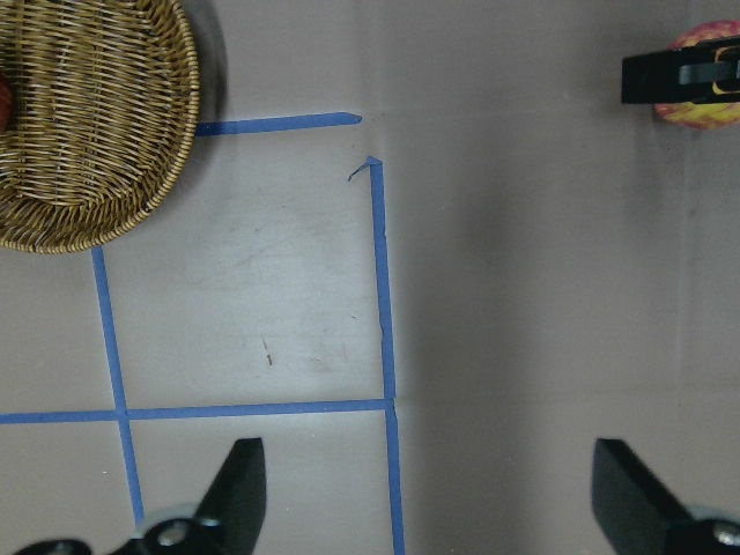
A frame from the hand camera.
From the camera, how far is the surface at (294, 330), in centimeters? Answer in JSON. -> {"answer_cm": 46}
Which is at a greater distance from the camera, the surface at (426, 502) or the surface at (581, 80)? Answer in JSON. -> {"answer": "surface at (426, 502)"}
In terms of distance from the camera, does the surface at (78, 426) exceed the surface at (545, 115)? Answer in JSON. -> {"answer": true}
